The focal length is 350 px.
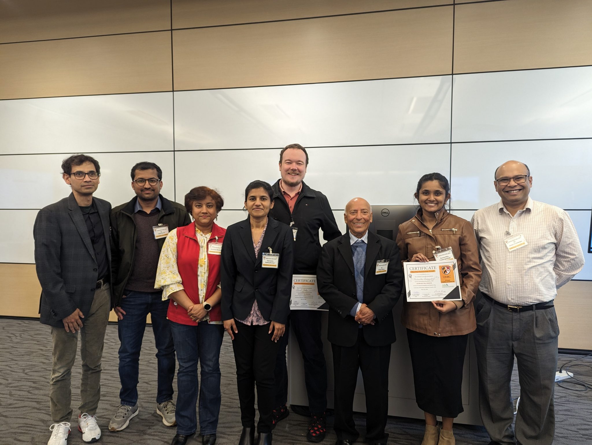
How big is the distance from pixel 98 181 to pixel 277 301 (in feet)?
4.28

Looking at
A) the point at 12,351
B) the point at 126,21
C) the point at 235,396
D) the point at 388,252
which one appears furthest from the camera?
the point at 126,21

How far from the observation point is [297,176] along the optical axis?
7.98ft

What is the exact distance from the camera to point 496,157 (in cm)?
378

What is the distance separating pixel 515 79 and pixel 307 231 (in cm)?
304

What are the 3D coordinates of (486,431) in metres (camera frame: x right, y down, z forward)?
(1.22, 1.34, 2.22)

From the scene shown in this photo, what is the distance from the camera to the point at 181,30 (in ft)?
14.2

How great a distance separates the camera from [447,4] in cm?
376

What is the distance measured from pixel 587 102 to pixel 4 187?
7.15 meters

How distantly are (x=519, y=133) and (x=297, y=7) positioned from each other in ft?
9.40

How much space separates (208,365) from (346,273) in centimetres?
100

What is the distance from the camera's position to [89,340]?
7.30 ft

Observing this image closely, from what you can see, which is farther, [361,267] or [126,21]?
[126,21]

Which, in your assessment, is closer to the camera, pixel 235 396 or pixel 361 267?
pixel 361 267

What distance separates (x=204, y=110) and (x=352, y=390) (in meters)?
3.61

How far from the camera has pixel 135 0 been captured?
438cm

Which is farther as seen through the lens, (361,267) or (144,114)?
(144,114)

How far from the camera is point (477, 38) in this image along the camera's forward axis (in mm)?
3729

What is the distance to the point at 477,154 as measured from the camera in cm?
381

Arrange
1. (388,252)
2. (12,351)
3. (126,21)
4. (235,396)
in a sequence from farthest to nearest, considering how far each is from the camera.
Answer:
(126,21)
(12,351)
(235,396)
(388,252)

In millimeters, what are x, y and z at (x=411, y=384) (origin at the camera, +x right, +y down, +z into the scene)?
(783, 1103, 2365)

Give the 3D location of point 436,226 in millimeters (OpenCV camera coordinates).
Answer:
(821, 24, 2027)

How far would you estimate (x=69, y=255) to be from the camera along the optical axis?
2.12m
